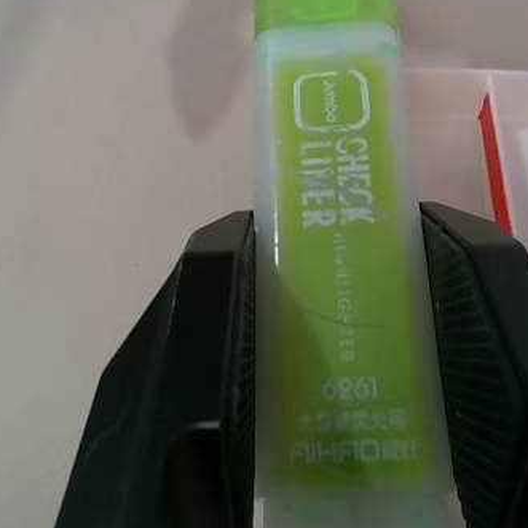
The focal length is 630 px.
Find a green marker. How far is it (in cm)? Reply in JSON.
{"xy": [353, 468], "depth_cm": 7.6}
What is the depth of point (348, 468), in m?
0.08
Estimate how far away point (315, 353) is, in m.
0.08
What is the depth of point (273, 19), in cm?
10.7
